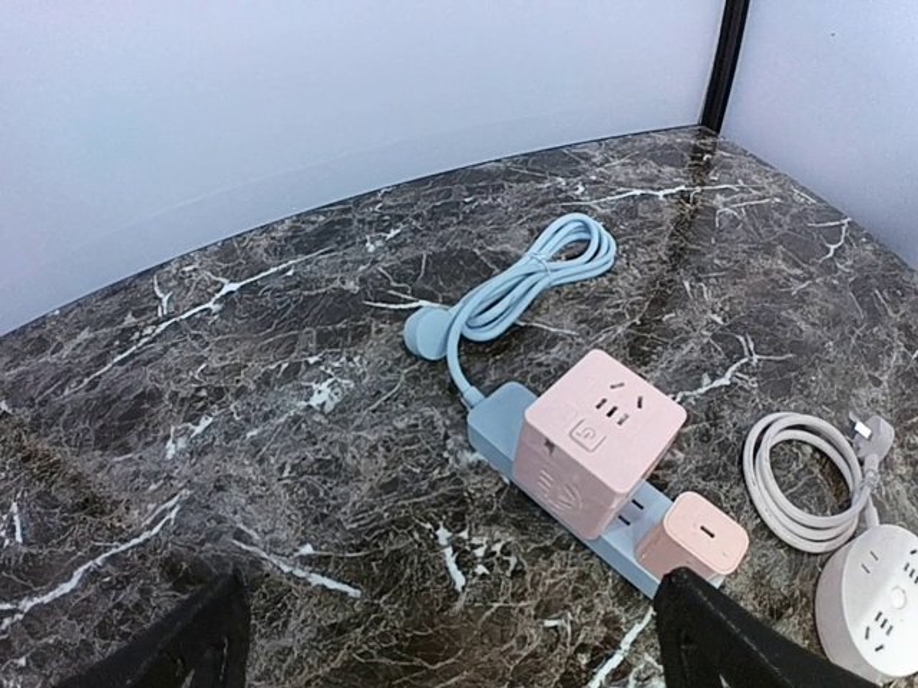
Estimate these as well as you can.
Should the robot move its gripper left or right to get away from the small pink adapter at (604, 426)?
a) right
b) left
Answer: b) left
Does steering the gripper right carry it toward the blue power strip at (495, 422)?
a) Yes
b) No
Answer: a) Yes
